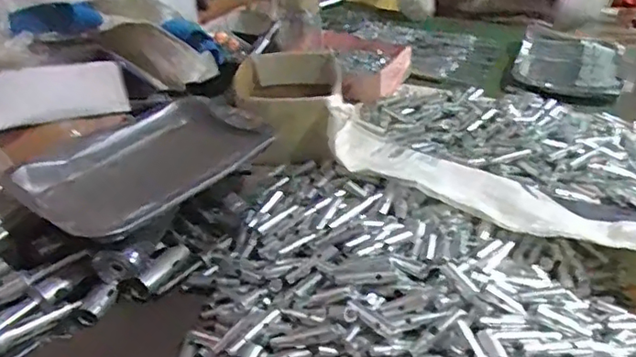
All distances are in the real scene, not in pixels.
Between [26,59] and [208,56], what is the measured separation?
0.22 metres

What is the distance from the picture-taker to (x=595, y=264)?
1.991 ft

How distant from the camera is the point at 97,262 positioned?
21.13 inches

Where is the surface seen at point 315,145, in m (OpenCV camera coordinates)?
(-0.003, -0.044, 0.764)

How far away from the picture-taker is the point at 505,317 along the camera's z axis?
43.8 centimetres

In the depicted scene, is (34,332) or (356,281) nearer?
(356,281)

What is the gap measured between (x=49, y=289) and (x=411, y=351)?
0.33m

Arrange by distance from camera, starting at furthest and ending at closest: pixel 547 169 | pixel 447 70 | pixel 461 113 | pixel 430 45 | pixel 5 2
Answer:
pixel 430 45, pixel 447 70, pixel 461 113, pixel 547 169, pixel 5 2

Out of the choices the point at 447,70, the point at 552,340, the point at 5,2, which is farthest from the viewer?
the point at 447,70

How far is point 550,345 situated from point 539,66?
0.75m

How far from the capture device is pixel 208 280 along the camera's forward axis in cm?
56.7

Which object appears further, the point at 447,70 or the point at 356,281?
the point at 447,70

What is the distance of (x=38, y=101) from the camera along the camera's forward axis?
0.62 metres

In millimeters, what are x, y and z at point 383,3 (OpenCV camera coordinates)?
(187, -502, 1656)

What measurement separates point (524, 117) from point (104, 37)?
566mm

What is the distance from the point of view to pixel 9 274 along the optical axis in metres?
0.56

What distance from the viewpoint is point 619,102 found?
0.96 m

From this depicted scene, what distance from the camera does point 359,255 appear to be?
0.49 metres

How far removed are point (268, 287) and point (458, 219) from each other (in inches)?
7.65

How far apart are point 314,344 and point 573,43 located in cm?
92.1

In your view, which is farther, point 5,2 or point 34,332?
point 5,2

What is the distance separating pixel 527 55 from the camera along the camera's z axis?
1.02 m

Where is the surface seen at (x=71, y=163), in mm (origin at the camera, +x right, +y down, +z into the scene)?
(-260, -16, 611)
